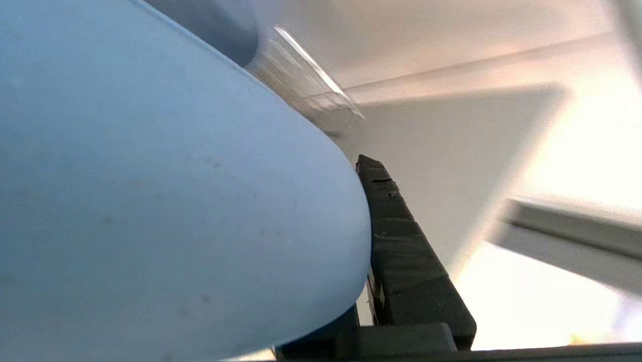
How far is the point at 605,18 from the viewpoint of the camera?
0.721 feet

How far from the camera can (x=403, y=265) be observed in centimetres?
8.0

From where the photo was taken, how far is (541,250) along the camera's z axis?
1.766 ft

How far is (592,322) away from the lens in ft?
1.435

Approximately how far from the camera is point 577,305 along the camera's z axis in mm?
462

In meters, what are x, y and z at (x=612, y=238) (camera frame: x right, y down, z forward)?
(0.414, 0.081, 0.461)

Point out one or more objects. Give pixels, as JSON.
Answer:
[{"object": "light-blue plate", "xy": [150, 201]}]

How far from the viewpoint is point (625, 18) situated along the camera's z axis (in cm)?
21.5

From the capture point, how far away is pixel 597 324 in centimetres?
43.2

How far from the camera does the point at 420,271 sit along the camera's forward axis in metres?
0.078
